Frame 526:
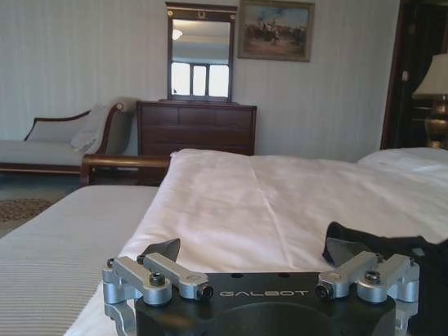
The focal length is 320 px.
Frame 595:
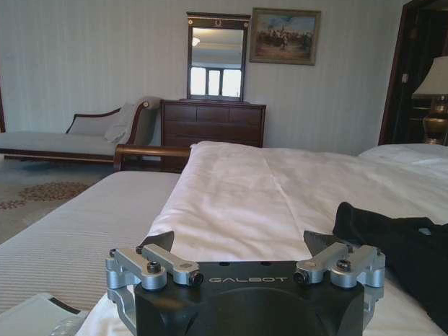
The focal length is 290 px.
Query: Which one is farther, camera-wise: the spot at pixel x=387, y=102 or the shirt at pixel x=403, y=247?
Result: The spot at pixel x=387, y=102.
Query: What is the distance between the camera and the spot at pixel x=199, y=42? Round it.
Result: 337 cm.
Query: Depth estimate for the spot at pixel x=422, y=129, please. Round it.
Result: 337 cm.
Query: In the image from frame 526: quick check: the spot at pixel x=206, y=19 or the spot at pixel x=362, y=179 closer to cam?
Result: The spot at pixel x=362, y=179.
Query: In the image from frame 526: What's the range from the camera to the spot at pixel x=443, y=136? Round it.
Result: 238 cm.
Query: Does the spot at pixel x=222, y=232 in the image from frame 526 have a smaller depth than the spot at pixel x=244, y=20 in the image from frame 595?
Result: Yes.
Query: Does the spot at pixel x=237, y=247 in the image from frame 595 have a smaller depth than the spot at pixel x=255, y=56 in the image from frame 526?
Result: Yes.
